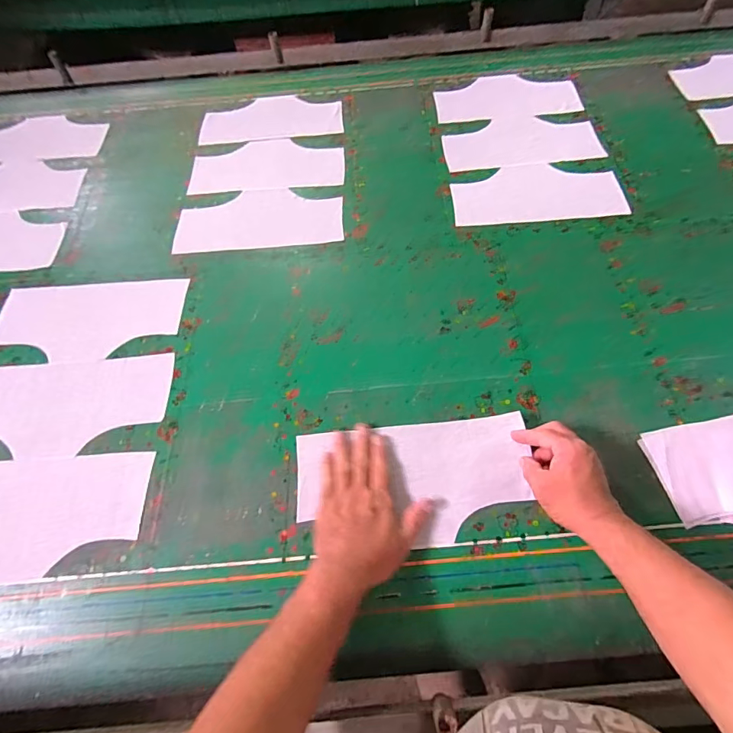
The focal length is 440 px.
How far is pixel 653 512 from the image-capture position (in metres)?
0.549

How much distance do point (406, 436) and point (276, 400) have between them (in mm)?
196

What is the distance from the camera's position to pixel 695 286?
694mm

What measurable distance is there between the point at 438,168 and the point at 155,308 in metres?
0.593

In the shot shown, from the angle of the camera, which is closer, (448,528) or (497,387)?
(448,528)

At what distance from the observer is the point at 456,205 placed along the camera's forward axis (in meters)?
0.804

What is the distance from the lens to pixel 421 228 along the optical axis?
779 millimetres

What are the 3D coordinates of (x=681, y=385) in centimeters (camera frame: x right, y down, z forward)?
(44.6, 2.7, 60.6)

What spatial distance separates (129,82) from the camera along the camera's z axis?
3.716 feet

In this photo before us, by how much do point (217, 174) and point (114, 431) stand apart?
0.550m

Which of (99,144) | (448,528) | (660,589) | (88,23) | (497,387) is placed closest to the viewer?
(660,589)

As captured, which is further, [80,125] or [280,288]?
[80,125]

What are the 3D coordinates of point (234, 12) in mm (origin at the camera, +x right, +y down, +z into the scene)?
(-474, -1275, 1534)

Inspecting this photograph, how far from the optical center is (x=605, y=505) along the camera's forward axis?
0.455 m

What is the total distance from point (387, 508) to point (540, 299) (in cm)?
41.2

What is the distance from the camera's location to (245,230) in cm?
81.2

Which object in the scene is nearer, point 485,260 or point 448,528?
point 448,528

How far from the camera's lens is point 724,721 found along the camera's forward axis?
1.092 ft

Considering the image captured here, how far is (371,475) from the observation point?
567 millimetres

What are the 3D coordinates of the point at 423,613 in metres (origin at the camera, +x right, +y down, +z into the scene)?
(0.065, 0.277, 0.504)

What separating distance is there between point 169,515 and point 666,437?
661mm

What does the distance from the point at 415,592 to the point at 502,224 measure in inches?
24.12

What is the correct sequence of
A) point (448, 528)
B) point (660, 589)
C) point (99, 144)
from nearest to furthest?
point (660, 589) < point (448, 528) < point (99, 144)
